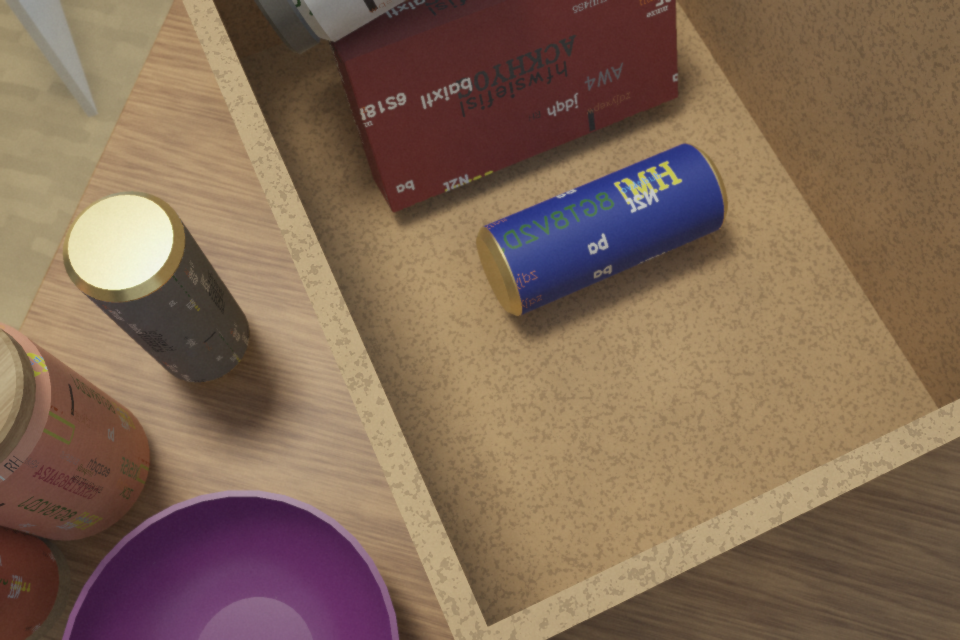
Of the can at 156,285 and the box at 497,83, which is a longer way from the camera? Answer in a sentence.
Answer:
That would be the box.
How far into the scene is the spot at pixel 543,558, counting from the camera? Answer in centimetres. Tell me briefly.
Answer:
Approximately 48.9 cm.
distance from camera to the spot at pixel 563,582? Answer in centimetres. Tell me briefly.
Answer:
48.5 cm.
